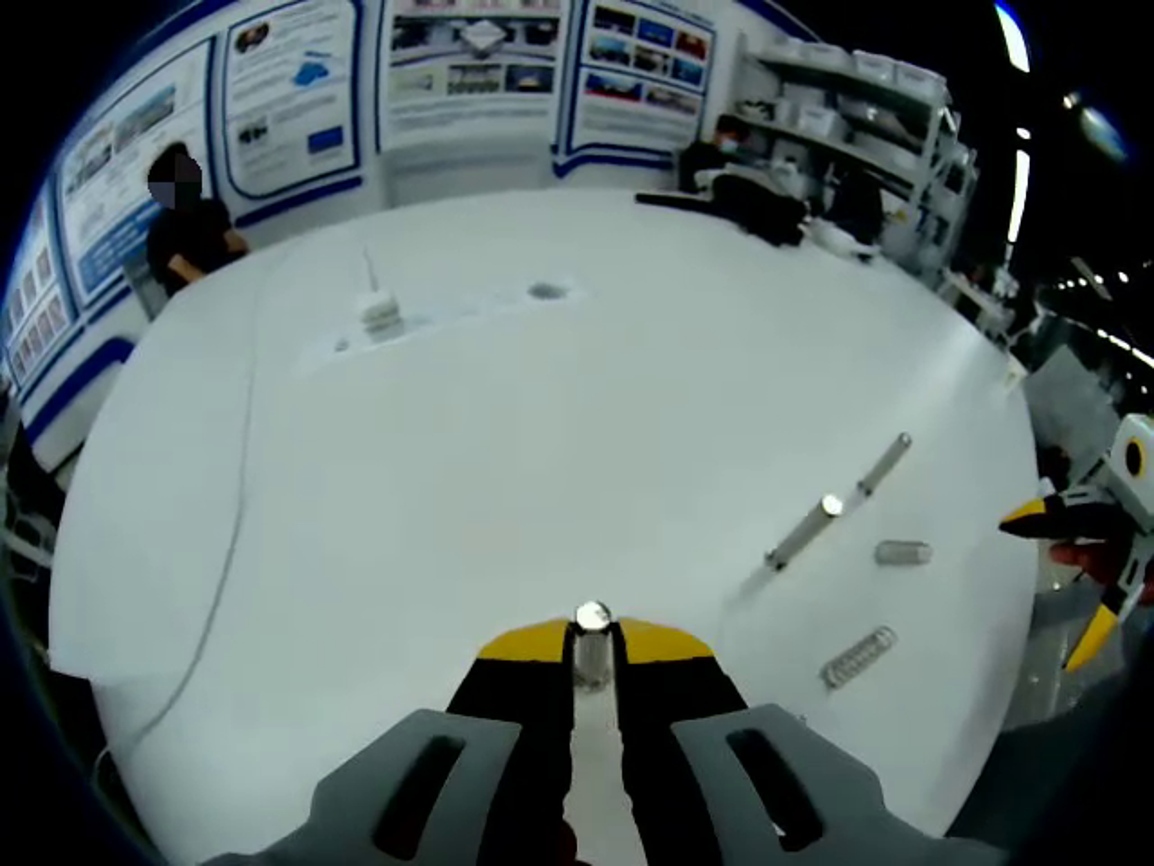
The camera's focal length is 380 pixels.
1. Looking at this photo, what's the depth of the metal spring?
14 centimeters
